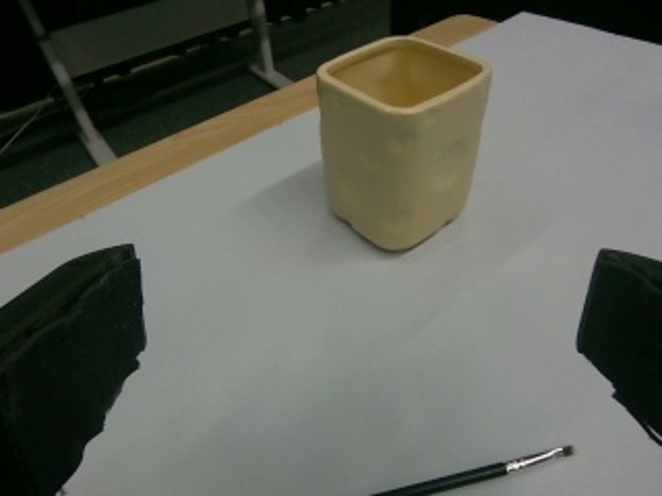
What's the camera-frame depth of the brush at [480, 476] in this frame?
About 211 millimeters
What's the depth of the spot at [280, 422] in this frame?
About 236 millimeters
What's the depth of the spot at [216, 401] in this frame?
About 245 millimeters
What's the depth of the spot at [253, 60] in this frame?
About 2021 millimeters
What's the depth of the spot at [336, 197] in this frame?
About 322 millimeters
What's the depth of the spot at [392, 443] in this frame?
About 225 millimeters
